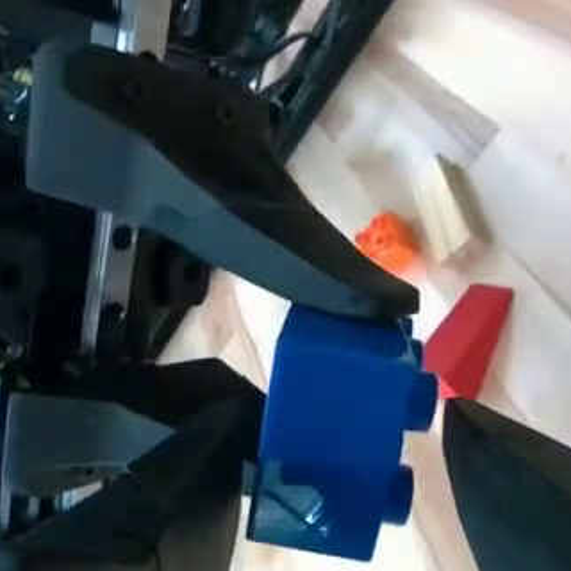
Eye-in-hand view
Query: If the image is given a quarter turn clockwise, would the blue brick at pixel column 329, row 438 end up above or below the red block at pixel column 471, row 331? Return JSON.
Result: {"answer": "above"}
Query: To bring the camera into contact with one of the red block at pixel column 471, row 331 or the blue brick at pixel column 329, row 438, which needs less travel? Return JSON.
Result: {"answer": "the blue brick"}
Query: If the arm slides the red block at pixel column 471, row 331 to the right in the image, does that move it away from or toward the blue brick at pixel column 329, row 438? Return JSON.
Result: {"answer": "away from"}
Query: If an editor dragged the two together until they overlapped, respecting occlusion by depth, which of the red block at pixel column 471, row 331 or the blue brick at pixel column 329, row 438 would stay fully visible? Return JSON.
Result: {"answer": "the blue brick"}
